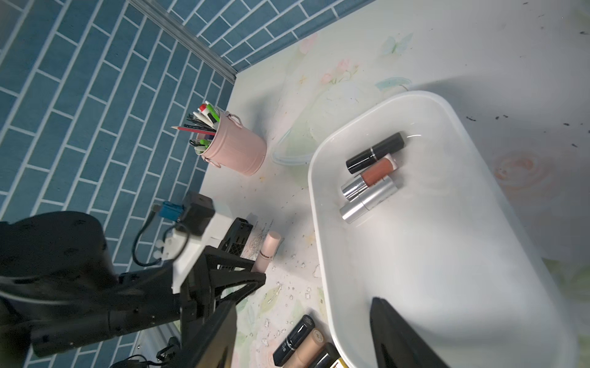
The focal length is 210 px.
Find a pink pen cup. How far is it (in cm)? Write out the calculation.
Position in the image: (236, 150)
Edge pixels: (214, 135), (264, 159)
Size in pixels = √((264 − 214)² + (159 − 135)²) = 55 px
True size ≈ 11.5 cm
Depth = focal length × true size / size in pixels = 210 × 11.5 / 55 = 43.9 cm
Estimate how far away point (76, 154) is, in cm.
50.2
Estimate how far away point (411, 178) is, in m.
0.257
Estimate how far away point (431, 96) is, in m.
0.205
